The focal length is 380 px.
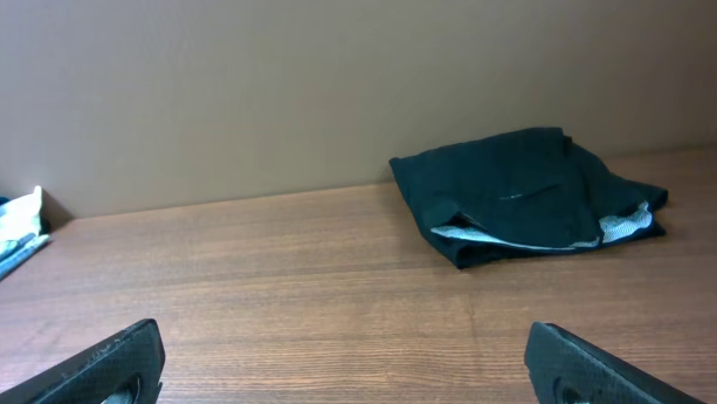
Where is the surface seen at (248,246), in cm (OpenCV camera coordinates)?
(-15.2, 6.2, 52.3)

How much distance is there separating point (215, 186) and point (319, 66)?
280 mm

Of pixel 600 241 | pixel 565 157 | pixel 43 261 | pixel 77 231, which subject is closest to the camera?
pixel 600 241

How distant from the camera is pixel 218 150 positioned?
2.039 feet

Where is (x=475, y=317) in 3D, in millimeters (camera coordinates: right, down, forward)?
(107, 106, 348)

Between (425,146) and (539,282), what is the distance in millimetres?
290

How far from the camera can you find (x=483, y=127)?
579 mm

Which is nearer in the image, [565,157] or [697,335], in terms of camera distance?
[697,335]

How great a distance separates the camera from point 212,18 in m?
0.516

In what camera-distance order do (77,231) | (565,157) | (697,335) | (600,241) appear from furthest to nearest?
(77,231)
(565,157)
(600,241)
(697,335)

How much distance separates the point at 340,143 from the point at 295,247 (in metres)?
0.193

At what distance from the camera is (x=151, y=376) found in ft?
0.291

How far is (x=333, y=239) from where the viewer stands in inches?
19.87

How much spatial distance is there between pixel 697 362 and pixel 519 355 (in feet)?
0.394

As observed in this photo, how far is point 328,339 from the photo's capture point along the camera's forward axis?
1.153 ft

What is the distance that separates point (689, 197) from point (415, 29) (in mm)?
400

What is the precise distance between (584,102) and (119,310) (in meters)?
0.675

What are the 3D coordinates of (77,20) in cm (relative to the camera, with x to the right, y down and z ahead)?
(-39.8, -25.7, 52.6)

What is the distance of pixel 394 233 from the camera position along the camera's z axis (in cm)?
49.4

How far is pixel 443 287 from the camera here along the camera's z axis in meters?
0.389

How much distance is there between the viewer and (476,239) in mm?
397

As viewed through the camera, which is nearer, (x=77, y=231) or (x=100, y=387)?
(x=100, y=387)

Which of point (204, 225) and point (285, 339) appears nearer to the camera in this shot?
point (285, 339)
